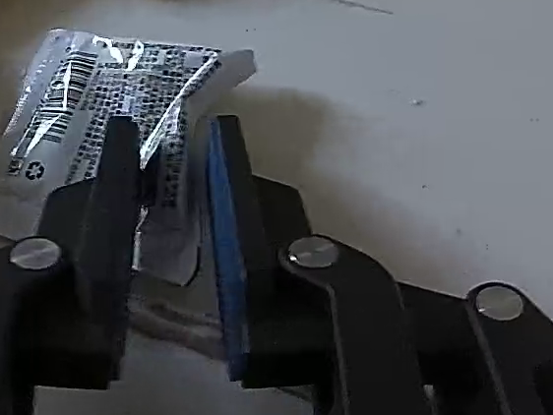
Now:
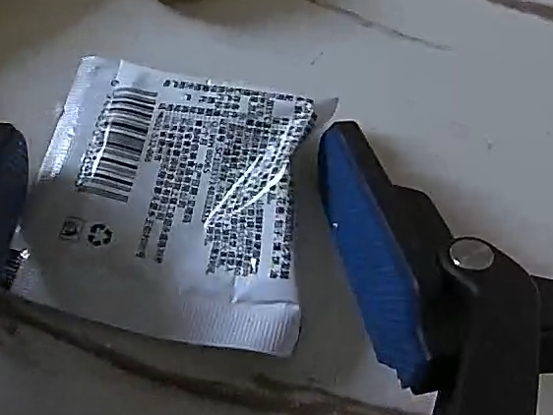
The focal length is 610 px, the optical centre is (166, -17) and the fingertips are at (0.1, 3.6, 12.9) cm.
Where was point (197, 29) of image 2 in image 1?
[150, 4]
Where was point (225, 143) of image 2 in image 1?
[145, 92]
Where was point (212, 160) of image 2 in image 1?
[133, 108]
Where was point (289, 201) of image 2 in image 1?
[185, 138]
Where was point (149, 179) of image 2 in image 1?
[82, 125]
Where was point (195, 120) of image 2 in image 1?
[123, 74]
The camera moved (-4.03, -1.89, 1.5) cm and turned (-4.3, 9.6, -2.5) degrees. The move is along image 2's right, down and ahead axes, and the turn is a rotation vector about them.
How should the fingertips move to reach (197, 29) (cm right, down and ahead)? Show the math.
In image 1: (150, 4)
Lens distortion: small
With the camera's turn undone = (150, 4) rotated by (4.3, -9.6, 2.5) degrees = (46, -45)
Disparity in x = 46 - 197 = -151 px
Pixels from centre = 46 - 166 = -120 px
Depth = (focal length * move right - pixels from centre * move ahead) / disparity = (610 * (-4.03) - (-120) * 1.5) / (-151) = (-2458.3 - (-180)) / (-151) = -2278.3 / (-151) = 15.1 cm
Right of the camera = (x - centre x) * depth / focal length = (197 - 166) * 15.1 / 610 = 0.8 cm
Down from the camera = (y - centre y) * depth / focal length = (29 - (-17)) * 15.1 / 610 = 1.1 cm
Offset = (right, down, depth) - fingertips = (0.8, 1.1, 15.1) - (0.1, 3.6, 12.9) = (0.7, -2.5, 2.2) cm
If I closed now, would that point be between the fingertips? no
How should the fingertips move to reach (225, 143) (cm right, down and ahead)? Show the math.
In image 1: (145, 92)
Lens distortion: small
With the camera's turn undone = (145, 92) rotated by (4.3, -9.6, 2.5) degrees = (38, 44)
Disparity in x = 38 - 225 = -187 px
Pixels from centre = 38 - 166 = -128 px
Depth = (focal length * move right - pixels from centre * move ahead) / disparity = (610 * (-4.03) - (-128) * 1.5) / (-187) = (-2458.3 - (-192)) / (-187) = -2266.3 / (-187) = 12.1 cm
Right of the camera = (x - centre x) * depth / focal length = (225 - 166) * 12.1 / 610 = 1.2 cm
Down from the camera = (y - centre y) * depth / focal length = (143 - (-17)) * 12.1 / 610 = 3.2 cm
Offset = (right, down, depth) - fingertips = (1.2, 3.2, 12.1) - (0.1, 3.6, 12.9) = (1.1, -0.4, -0.8) cm
If I closed now, would that point be between the fingertips? yes
